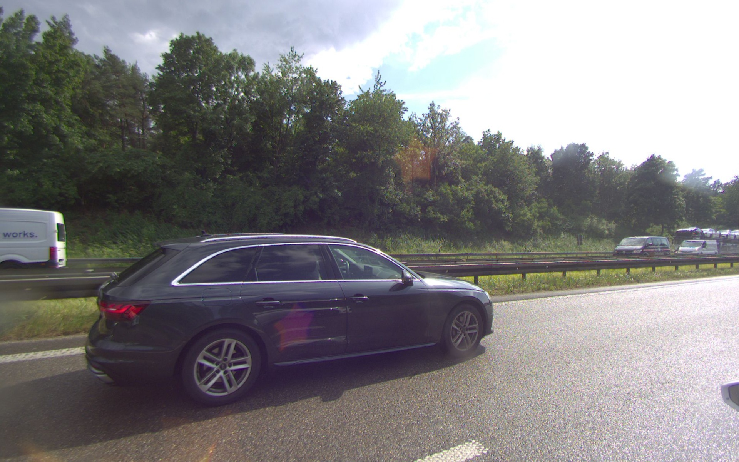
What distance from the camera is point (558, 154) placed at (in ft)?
214

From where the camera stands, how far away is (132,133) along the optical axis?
124 feet

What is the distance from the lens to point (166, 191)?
31.1 metres

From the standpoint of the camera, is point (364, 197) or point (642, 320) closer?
point (642, 320)

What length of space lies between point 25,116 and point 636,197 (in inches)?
3049

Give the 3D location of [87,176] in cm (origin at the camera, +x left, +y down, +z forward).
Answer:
(2169, -423, 2891)

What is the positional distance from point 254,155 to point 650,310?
131ft

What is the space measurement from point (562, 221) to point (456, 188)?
70.4 ft

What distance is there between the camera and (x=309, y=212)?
126 feet

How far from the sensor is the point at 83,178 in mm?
28500

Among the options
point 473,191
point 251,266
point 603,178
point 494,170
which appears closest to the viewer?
point 251,266

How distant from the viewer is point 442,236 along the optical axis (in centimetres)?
4271

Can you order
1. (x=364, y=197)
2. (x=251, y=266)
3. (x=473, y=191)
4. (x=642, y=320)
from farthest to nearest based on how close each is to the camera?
(x=473, y=191)
(x=364, y=197)
(x=642, y=320)
(x=251, y=266)

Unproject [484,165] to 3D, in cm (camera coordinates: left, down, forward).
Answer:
(-1653, -965, 5575)

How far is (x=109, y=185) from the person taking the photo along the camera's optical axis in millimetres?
30210

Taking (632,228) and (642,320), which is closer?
(642,320)

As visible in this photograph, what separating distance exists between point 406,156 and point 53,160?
31.5 m

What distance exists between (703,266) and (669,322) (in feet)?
46.7

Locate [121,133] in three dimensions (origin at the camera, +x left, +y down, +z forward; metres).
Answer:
(30.01, -11.47, 45.24)

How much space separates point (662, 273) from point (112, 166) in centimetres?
3422

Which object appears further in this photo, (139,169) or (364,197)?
(364,197)

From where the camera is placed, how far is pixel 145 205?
1250 inches

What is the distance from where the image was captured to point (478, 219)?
158ft
